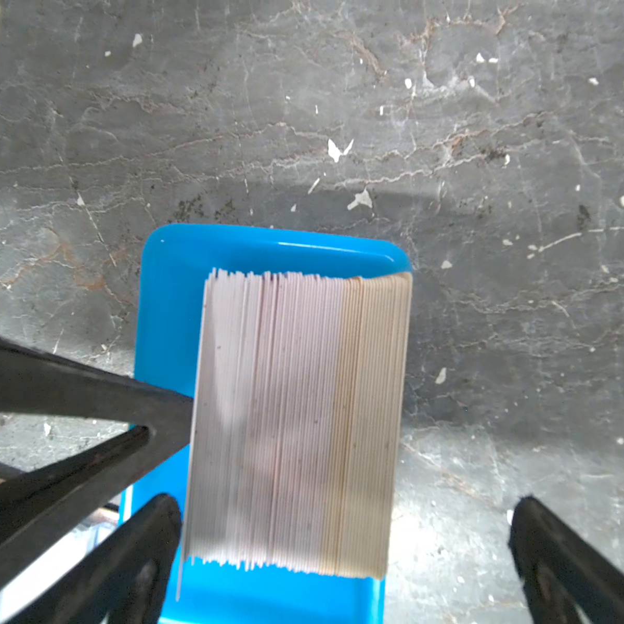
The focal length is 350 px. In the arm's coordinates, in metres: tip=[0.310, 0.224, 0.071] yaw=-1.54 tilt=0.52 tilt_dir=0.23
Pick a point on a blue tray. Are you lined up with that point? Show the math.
Blue tray: pixel (224, 594)
Where the gripper would land: (356, 494)
Error right in the picture ≈ -0.050 m
Error up in the picture ≈ -0.045 m
Picture right, in the arm's axes = (cos(yaw), sin(yaw)) = (cos(-1.54), sin(-1.54)) = (0.031, -1.000)
Picture up, in the arm's axes = (-sin(yaw), cos(yaw)) = (1.000, 0.031)
Move = error right * picture right + error up * picture up = -0.050 * (0.031, -1.000) + (-0.045) * (1.000, 0.031) = (-0.047, 0.049) m
Goal = tip + move = (0.310, 0.224) + (-0.047, 0.049) = (0.263, 0.273) m
Distance to move = sqrt((-0.047)^2 + 0.049^2) = 0.068 m
Lined up (within 0.02 m)? 0.068 >= 0.02, so no
